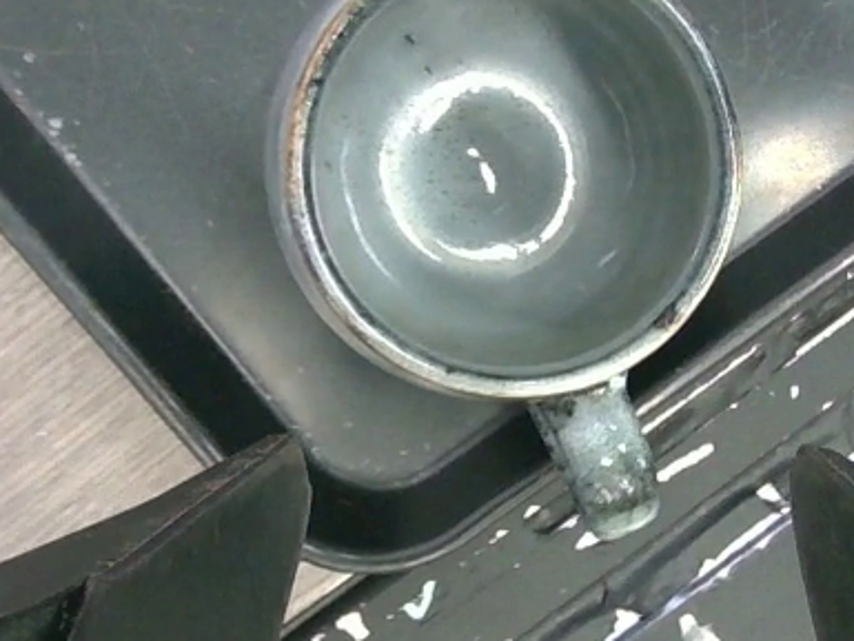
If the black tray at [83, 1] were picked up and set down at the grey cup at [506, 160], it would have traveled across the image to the right.
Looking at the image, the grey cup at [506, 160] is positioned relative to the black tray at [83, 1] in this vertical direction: down.
